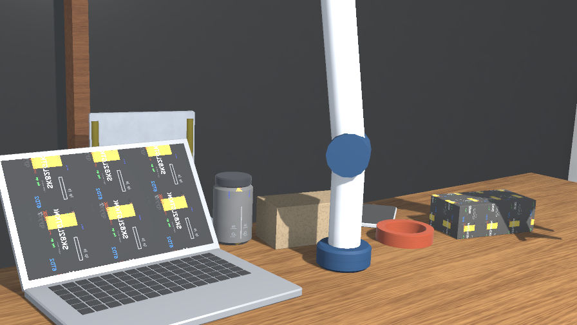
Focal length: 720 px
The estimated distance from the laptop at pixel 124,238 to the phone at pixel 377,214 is 0.5 metres.
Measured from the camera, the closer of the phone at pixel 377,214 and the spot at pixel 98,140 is the phone at pixel 377,214.
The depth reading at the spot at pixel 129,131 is 2.8 metres.
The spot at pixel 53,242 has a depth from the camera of 1.0 metres.
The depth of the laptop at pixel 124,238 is 1.1 metres.
